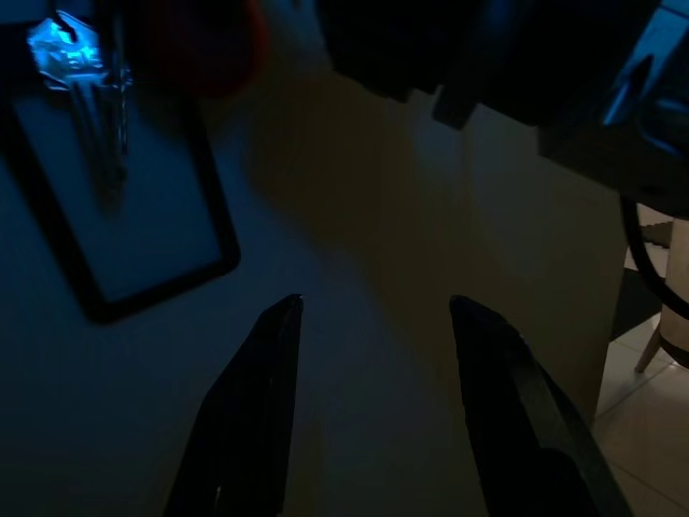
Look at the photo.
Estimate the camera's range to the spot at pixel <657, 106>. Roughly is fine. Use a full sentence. The z-distance from the camera to the spot at pixel <657, 106> is 0.09m.
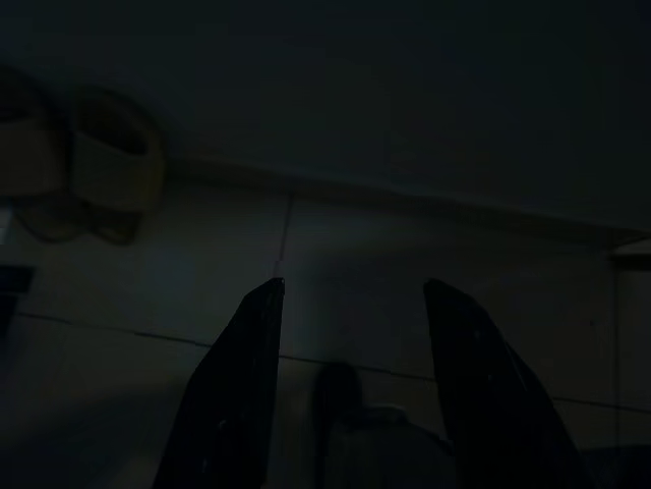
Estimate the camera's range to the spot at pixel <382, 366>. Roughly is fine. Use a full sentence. The z-distance from the camera to the spot at pixel <382, 366> is 0.62m.
